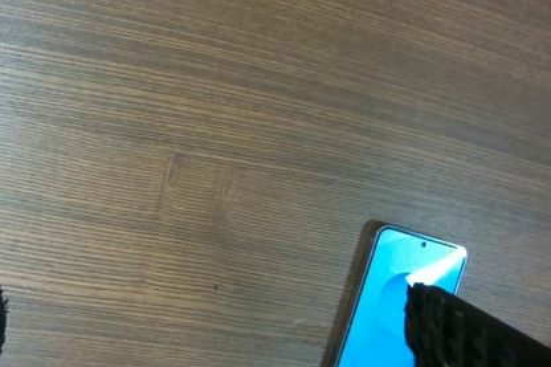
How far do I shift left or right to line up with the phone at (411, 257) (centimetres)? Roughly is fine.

right by 13

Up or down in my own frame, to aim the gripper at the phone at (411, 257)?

down

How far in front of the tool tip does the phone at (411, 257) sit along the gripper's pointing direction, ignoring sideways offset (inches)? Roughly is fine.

6

